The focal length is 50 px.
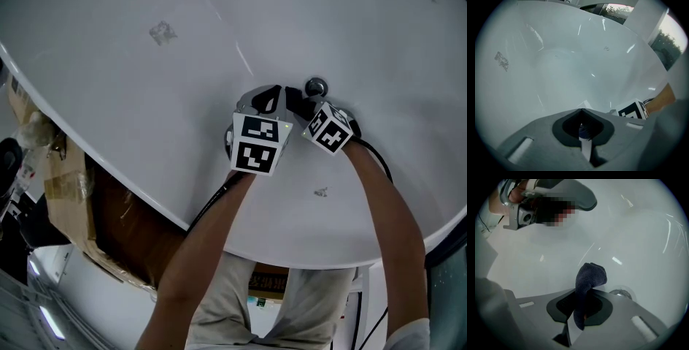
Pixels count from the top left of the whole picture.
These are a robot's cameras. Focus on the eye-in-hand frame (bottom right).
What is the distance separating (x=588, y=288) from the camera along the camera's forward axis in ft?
0.258

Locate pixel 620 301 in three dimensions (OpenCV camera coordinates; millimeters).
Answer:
(47, 47, 44)

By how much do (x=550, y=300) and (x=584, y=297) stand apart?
0.055 m

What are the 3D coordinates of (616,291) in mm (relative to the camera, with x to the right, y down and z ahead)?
(88, 71, 106)

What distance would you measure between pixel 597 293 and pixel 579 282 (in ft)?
0.116

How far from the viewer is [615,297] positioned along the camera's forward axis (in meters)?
0.057

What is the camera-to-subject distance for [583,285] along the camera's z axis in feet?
0.258

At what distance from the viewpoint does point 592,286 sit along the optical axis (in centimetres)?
8.4

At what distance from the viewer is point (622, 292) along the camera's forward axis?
0.304ft

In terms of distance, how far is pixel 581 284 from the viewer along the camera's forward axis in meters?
0.080

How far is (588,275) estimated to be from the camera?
3.33 inches

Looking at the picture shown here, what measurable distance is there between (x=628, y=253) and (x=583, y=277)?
0.166m

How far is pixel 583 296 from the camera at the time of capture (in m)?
0.079

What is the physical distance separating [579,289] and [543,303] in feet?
0.185
